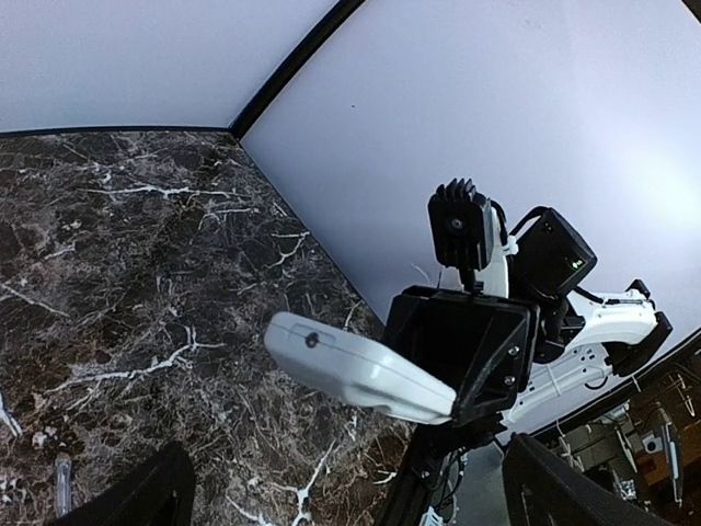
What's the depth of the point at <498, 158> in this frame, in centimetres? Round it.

65

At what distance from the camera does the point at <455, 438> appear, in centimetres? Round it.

57

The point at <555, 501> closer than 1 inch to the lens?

no

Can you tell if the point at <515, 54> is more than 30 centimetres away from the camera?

yes

